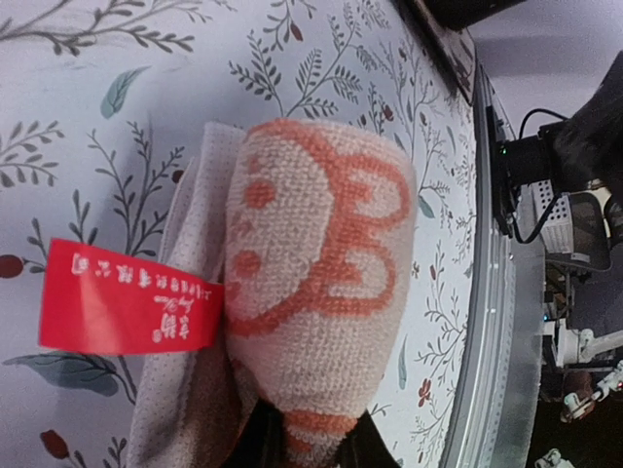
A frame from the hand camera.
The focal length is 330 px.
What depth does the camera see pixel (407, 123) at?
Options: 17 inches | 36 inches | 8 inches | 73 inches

8 inches

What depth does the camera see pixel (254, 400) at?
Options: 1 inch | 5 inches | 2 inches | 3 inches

3 inches

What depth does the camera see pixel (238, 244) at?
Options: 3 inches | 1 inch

3 inches

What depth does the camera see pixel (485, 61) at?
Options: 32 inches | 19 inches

19 inches

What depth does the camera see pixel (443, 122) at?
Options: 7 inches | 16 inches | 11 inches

11 inches

